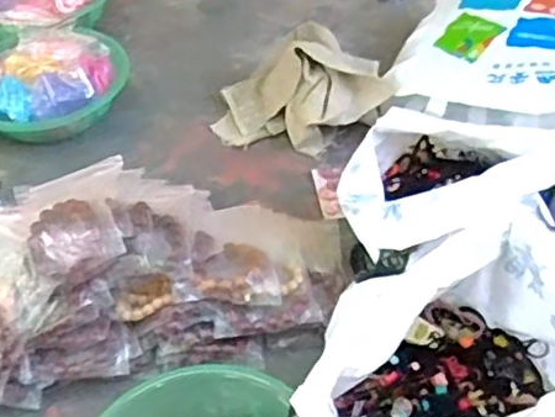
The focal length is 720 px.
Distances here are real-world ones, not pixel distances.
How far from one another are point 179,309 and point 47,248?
0.488ft

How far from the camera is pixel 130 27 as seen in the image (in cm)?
124.6

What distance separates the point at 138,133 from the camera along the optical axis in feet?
3.451

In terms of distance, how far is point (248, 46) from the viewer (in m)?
1.197

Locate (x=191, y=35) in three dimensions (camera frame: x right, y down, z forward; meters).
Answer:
(-0.148, -0.299, 1.224)

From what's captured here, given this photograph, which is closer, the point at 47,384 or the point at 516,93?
the point at 47,384

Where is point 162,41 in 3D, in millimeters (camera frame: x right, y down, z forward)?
(-196, -284, 1210)

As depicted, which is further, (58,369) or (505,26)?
(505,26)

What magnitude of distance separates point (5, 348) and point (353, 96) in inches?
21.74

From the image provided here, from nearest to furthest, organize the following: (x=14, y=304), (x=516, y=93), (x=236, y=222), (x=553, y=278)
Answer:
(x=553, y=278)
(x=14, y=304)
(x=236, y=222)
(x=516, y=93)

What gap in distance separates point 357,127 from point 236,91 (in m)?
0.201

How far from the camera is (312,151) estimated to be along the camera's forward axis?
1.020m

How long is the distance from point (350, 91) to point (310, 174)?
135mm

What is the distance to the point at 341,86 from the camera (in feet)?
3.282

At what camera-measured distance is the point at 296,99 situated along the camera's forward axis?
1023 mm

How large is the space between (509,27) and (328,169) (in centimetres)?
32.2

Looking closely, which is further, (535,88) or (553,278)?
(535,88)

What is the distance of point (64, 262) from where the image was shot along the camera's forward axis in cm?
72.3

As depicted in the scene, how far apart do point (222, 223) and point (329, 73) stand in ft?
1.002

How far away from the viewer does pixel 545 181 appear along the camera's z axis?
0.820 metres

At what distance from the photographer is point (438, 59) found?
1000 millimetres

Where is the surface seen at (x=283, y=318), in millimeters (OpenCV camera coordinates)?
(6, 116, 767)

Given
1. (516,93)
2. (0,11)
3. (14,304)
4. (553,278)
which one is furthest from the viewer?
(0,11)
